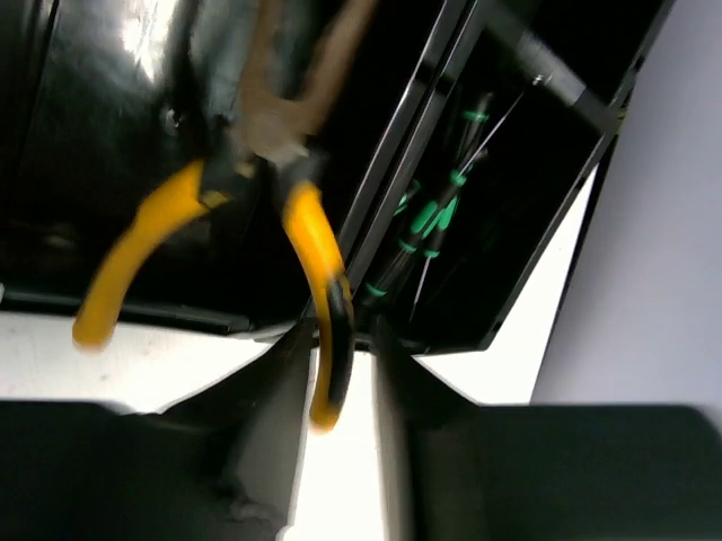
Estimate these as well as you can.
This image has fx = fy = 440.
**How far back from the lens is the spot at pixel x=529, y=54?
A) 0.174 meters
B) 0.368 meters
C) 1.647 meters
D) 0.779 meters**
A

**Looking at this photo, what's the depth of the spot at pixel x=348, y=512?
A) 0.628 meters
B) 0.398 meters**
B

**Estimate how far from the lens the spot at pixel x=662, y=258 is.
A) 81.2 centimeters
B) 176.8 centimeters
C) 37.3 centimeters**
C

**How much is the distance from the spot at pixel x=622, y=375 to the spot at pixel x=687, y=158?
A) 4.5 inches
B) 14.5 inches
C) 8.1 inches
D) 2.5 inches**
C

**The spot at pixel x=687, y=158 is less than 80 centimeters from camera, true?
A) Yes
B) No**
A

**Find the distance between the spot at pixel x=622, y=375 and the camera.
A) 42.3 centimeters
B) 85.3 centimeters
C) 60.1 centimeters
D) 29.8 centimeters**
A

